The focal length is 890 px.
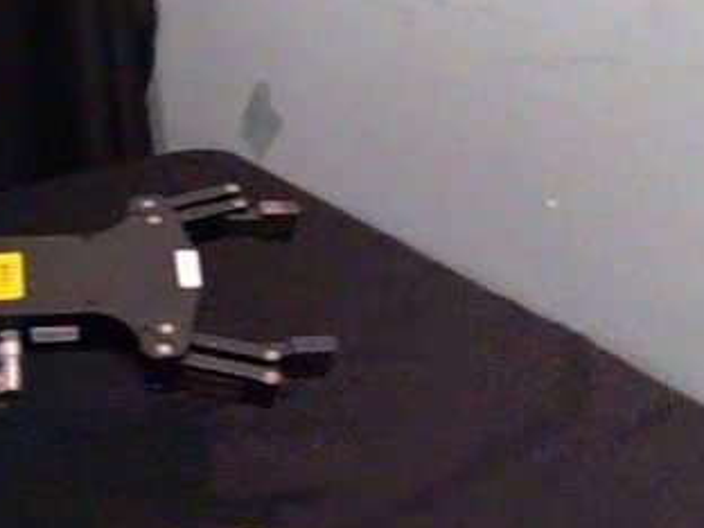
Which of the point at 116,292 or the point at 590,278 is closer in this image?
the point at 116,292

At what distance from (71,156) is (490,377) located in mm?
631

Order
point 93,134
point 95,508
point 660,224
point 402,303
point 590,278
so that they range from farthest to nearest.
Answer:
point 93,134 → point 402,303 → point 590,278 → point 660,224 → point 95,508

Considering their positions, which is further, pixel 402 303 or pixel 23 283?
pixel 402 303

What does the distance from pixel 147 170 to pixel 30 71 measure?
23.2 cm

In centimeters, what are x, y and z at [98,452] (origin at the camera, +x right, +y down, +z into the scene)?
(-13.7, 10.2, 46.5)

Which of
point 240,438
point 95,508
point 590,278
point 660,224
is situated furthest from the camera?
point 590,278

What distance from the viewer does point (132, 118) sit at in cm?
98.6

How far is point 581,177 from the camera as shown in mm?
565

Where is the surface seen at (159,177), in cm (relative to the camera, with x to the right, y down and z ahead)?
(-18.1, -8.2, 81.8)

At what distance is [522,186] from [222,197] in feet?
0.865

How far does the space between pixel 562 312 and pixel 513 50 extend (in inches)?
6.70

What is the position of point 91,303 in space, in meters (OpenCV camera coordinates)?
(-0.103, 0.016, 0.341)

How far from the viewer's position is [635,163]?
1.748 feet

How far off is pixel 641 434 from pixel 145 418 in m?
0.268

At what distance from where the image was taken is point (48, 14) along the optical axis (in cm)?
93.0

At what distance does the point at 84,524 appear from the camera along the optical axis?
41.6 cm

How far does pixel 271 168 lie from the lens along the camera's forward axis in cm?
84.0

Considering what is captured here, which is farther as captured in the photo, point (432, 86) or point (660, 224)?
point (432, 86)

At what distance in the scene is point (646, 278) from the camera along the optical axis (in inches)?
21.50

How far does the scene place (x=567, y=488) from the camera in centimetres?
46.0

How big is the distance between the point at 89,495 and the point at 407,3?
402 mm

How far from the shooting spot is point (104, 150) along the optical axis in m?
0.976
